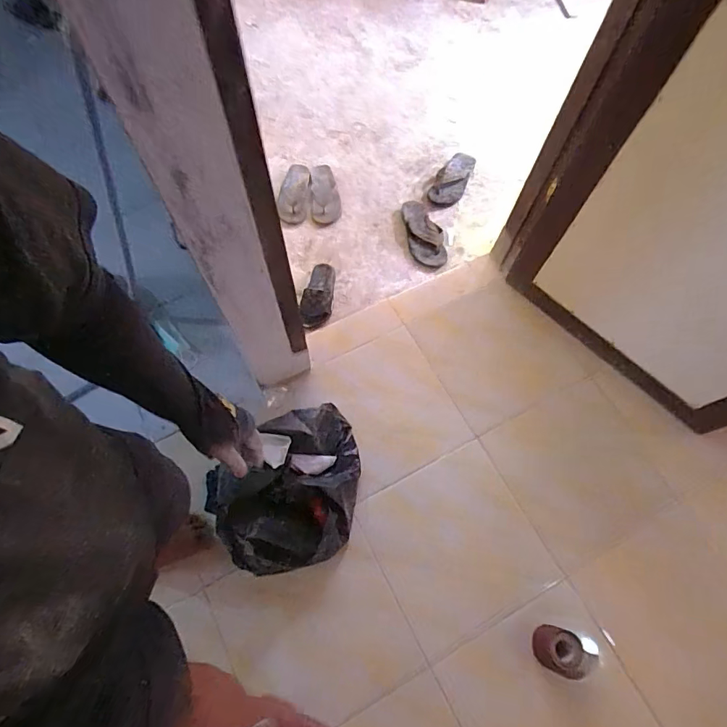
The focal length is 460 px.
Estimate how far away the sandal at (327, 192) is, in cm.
162.0
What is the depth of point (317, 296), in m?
1.413
